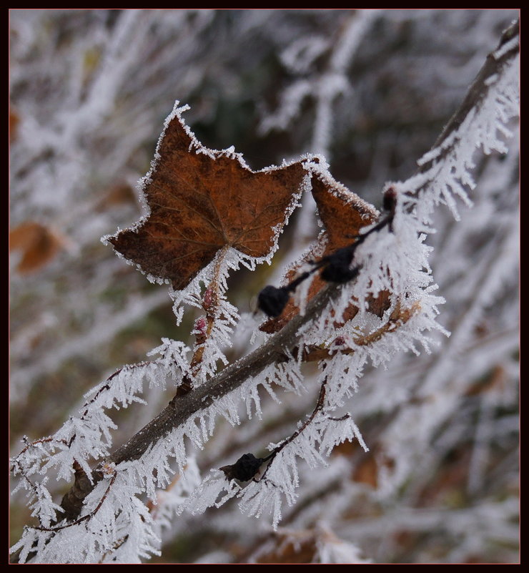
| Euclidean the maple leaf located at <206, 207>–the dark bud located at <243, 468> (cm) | 6.4 |
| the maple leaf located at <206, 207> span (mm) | 51 |
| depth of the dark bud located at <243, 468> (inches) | 6.8 |
